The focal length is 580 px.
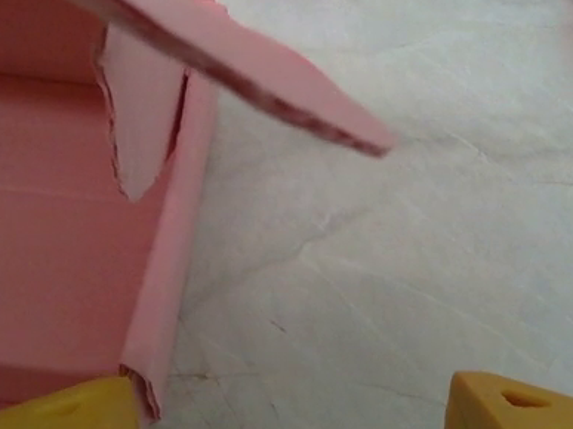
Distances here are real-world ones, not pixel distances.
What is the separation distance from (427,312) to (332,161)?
2.16 inches

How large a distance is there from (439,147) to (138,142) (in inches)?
4.73

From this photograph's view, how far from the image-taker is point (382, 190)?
18.1cm

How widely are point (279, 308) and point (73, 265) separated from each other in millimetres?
56

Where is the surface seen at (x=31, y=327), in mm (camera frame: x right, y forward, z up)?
(-64, 146, -28)

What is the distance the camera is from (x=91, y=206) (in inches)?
6.50

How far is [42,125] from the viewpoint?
0.580 feet

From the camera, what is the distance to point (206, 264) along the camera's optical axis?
0.531 ft

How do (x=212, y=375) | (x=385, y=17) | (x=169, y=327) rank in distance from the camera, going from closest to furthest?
(x=169, y=327) → (x=212, y=375) → (x=385, y=17)

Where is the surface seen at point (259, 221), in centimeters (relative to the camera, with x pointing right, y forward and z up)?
(-0.8, 17.1, -0.2)

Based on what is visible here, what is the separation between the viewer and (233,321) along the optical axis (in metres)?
0.155

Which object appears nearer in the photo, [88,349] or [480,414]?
[480,414]

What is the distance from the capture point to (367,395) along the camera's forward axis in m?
0.149

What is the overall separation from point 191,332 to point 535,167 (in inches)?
4.86

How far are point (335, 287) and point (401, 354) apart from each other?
25 mm

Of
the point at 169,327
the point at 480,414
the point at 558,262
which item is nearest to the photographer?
the point at 480,414

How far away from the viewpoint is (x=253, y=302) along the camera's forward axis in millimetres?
158

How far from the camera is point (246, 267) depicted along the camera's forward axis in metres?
0.163

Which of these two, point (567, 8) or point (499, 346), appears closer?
point (499, 346)

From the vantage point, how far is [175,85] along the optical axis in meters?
0.129

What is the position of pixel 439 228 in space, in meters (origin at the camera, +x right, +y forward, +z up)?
(0.046, 0.176, -0.004)

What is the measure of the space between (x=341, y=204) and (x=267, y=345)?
49 mm

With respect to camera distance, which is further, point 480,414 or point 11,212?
point 11,212
